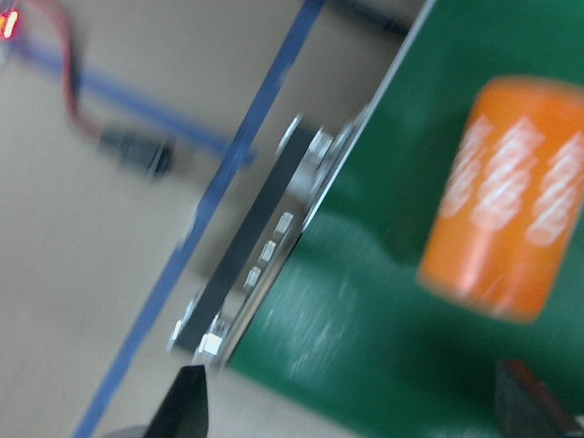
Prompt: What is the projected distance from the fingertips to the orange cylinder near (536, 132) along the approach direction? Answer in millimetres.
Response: 15

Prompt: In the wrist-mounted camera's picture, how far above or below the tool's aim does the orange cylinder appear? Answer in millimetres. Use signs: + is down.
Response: -81

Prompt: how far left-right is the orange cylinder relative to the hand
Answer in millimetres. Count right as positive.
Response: 66

